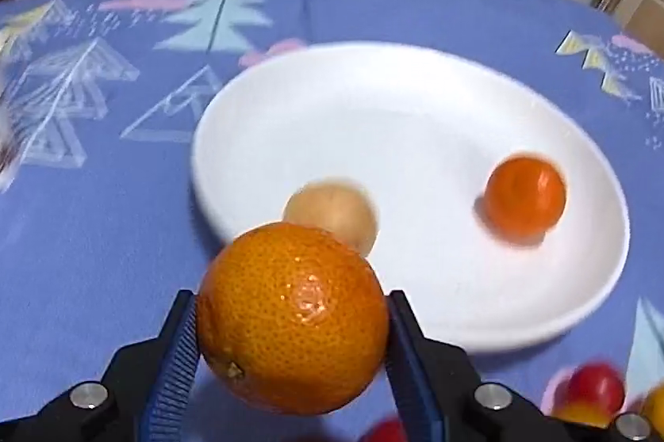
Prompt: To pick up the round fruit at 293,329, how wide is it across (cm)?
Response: 4.4 cm

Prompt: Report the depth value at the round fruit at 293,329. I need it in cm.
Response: 9.7 cm

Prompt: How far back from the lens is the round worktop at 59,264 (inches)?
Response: 9.3 in

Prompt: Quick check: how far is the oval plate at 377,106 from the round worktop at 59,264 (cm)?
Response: 23.6 cm

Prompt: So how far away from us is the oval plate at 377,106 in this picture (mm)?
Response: 344 mm

